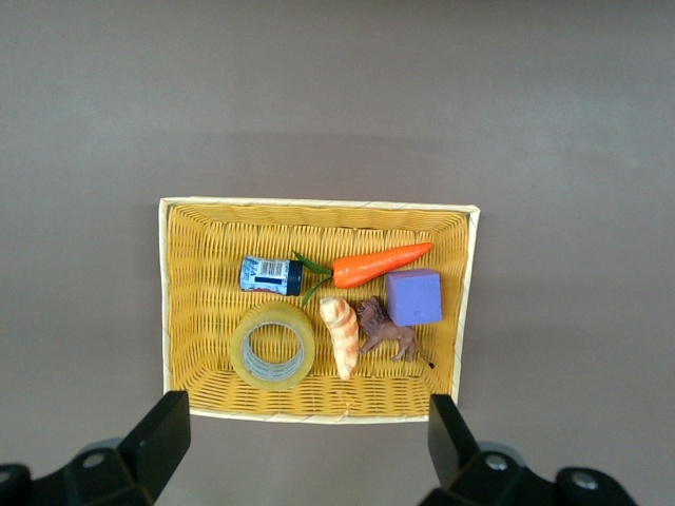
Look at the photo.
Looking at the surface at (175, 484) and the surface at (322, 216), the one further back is the surface at (175, 484).
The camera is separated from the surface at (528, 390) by 0.59 m.
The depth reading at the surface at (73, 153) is 0.52 m.
